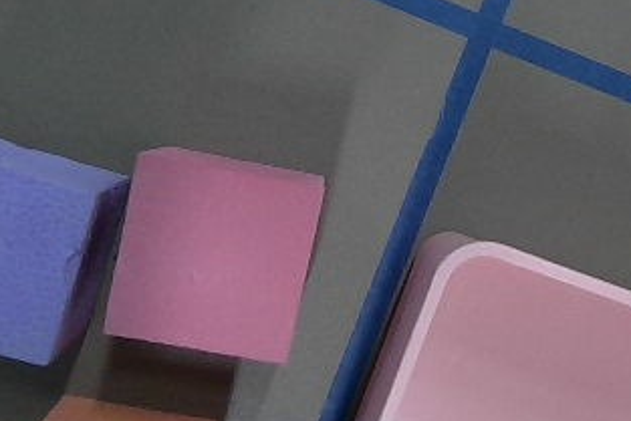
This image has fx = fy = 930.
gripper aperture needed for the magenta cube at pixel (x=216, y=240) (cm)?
5.8 cm
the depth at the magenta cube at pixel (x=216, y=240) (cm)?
29.6 cm
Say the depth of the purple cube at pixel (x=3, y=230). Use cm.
29.0 cm
